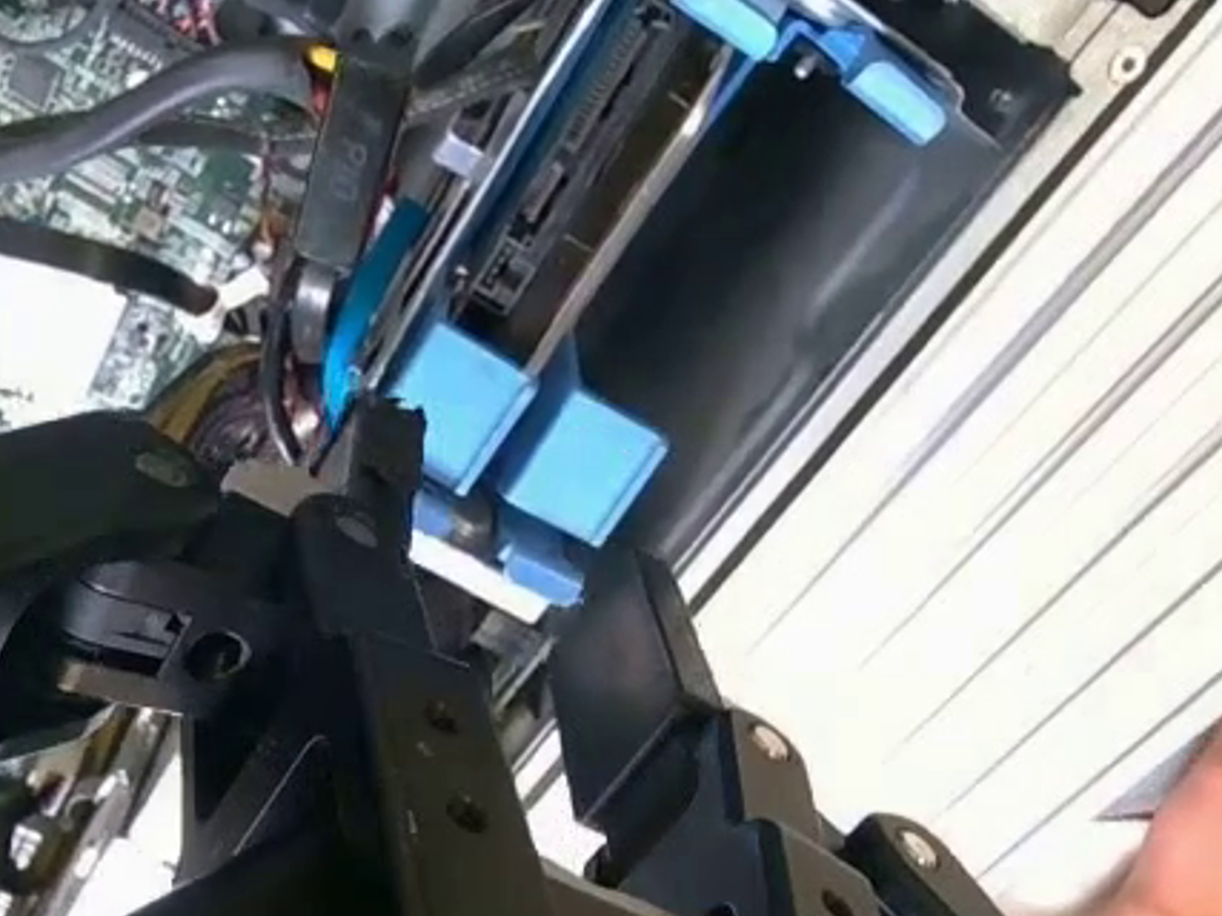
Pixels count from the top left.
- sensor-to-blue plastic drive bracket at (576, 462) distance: 21.5 centimetres.
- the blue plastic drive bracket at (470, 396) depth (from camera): 20.5 centimetres.
